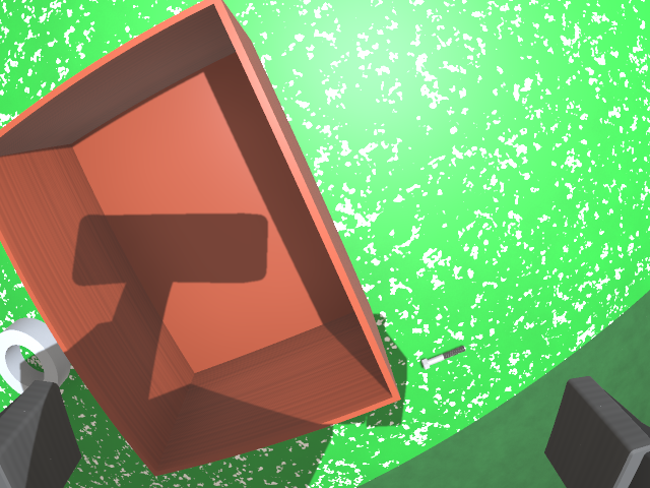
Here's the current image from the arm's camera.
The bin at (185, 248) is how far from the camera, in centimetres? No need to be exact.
I'd estimate 23 cm.

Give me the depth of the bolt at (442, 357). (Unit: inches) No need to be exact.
Around 10 in.

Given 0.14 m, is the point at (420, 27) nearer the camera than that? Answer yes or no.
no

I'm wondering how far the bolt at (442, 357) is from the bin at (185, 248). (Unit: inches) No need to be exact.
~6 in

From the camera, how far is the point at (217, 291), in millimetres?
Roughly 237 mm.

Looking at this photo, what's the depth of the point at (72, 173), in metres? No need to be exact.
0.20 m.

